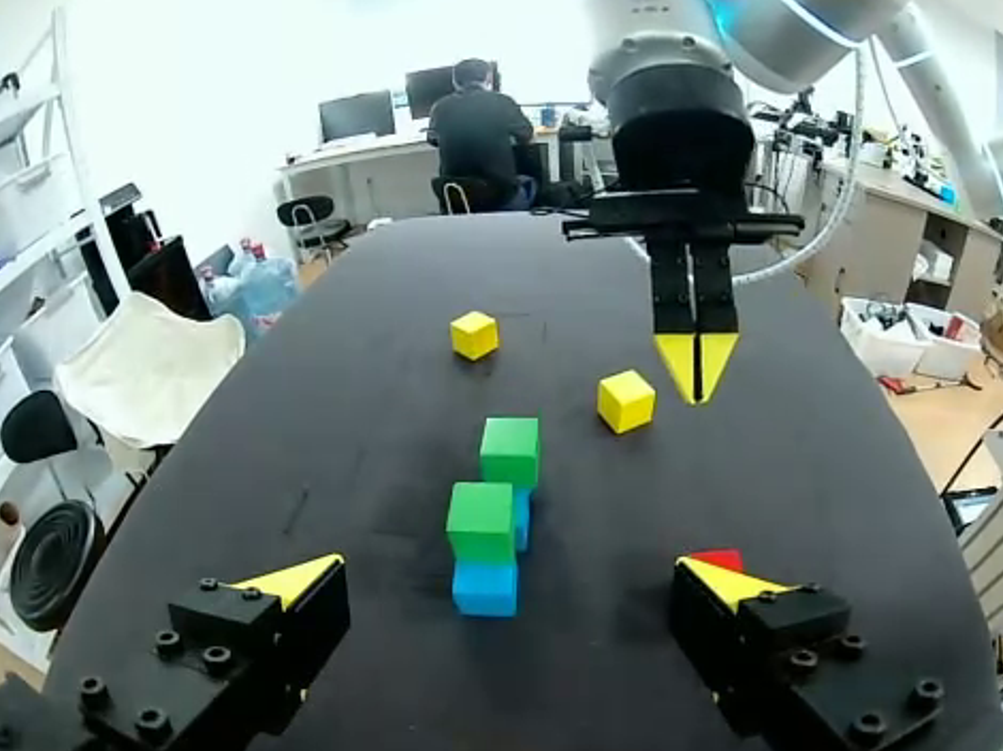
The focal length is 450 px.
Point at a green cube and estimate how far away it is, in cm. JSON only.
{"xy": [479, 528], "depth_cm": 20.6}
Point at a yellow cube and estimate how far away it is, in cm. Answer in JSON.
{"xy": [626, 402], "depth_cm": 30.7}
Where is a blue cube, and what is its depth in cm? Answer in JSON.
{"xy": [483, 583], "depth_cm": 21.2}
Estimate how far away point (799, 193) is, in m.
1.822
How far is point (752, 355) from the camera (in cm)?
38.6
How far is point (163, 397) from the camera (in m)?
1.037
